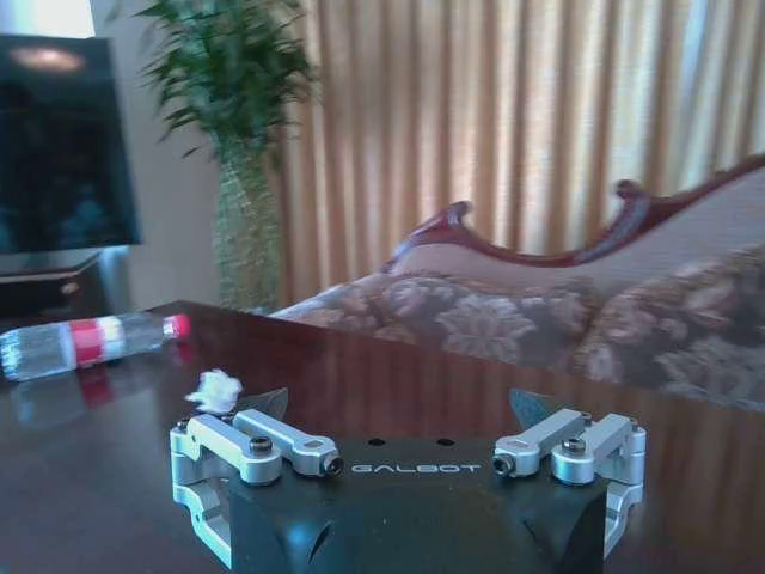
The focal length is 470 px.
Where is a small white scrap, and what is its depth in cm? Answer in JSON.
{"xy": [216, 395], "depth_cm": 49.5}
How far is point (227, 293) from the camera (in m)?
2.243
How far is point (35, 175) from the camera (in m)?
2.115
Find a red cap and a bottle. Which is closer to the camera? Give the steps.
Red cap: pixel (179, 322), depth ≈ 67.3 cm
Bottle: pixel (54, 347), depth ≈ 55.6 cm
Comparison: 55.6 < 67.3
Answer: bottle
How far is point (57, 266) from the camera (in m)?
2.344
